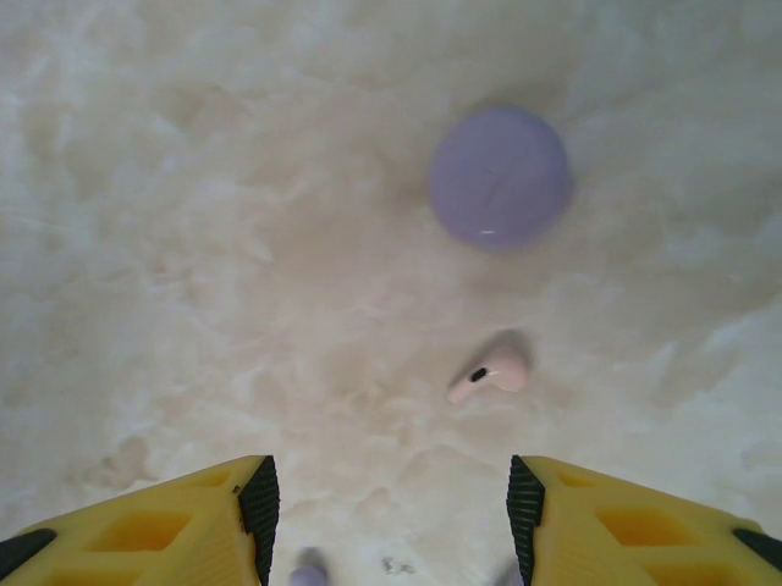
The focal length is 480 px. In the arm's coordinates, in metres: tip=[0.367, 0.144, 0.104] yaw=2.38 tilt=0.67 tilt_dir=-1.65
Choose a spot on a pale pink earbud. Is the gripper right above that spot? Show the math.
Pale pink earbud: at (491, 371)
Going straight down, the gripper lands at: (506, 404)
Error right in the picture ≈ -0.005 m
Error up in the picture ≈ 0.012 m
Picture right, in the arm's axes = (cos(yaw), sin(yaw)) = (cos(2.38), sin(2.38)) = (-0.724, 0.690)
Picture up, in the arm's axes = (-sin(yaw), cos(yaw)) = (-0.690, -0.724)
Move = error right × picture right + error up × picture up = -0.005 × (-0.724, 0.690) + 0.012 × (-0.690, -0.724) = (-0.005, -0.012) m
Target = tip + move = (0.367, 0.144) + (-0.005, -0.012) = (0.362, 0.132) m
Length of the move = √((-0.005)² + (-0.012)²) = 0.013 m
Lined up (within 0.02 m)? 0.013 < 0.02, so yes
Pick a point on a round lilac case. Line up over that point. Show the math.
Round lilac case: at (497, 177)
Going straight down, the gripper lands at: (506, 404)
Error right in the picture ≈ 0.003 m
Error up in the picture ≈ 0.079 m
Picture right, in the arm's axes = (cos(yaw), sin(yaw)) = (cos(2.38), sin(2.38)) = (-0.724, 0.690)
Picture up, in the arm's axes = (-sin(yaw), cos(yaw)) = (-0.690, -0.724)
Move = error right × picture right + error up × picture up = 0.003 × (-0.724, 0.690) + 0.079 × (-0.690, -0.724) = (-0.057, -0.055) m
Target = tip + move = (0.367, 0.144) + (-0.057, -0.055) = (0.310, 0.089) m
Length of the move = √((-0.057)² + (-0.055)²) = 0.079 m
Already lined up (within 0.02 m)? 0.079 ≥ 0.02, so no
